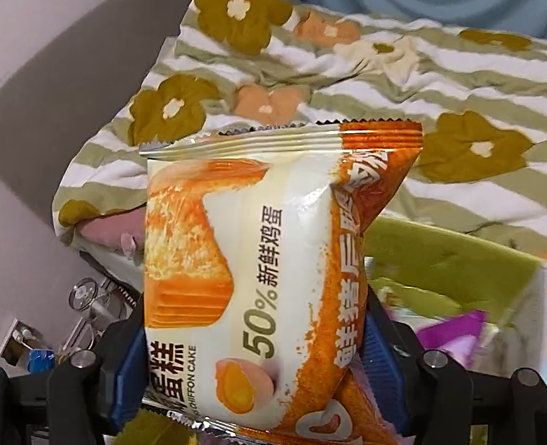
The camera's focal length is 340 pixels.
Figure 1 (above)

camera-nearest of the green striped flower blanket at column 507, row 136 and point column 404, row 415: point column 404, row 415
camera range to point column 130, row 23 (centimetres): 99.1
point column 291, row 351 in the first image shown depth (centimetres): 8.1
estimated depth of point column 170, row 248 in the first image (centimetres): 9.3
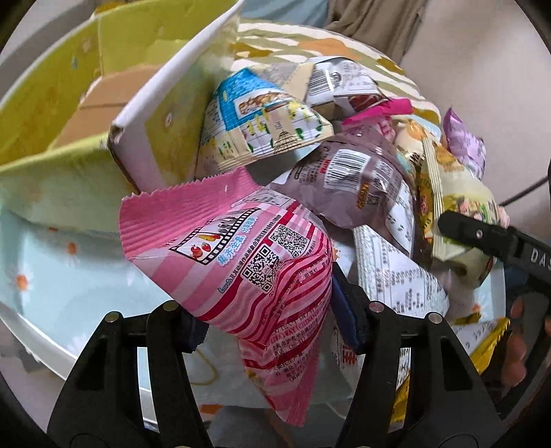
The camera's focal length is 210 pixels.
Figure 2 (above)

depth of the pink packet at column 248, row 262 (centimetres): 6.9
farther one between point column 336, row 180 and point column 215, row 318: point column 336, row 180
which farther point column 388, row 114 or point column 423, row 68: point column 423, row 68
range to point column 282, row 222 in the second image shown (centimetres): 8.8
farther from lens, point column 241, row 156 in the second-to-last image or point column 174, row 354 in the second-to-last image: point column 241, row 156 in the second-to-last image
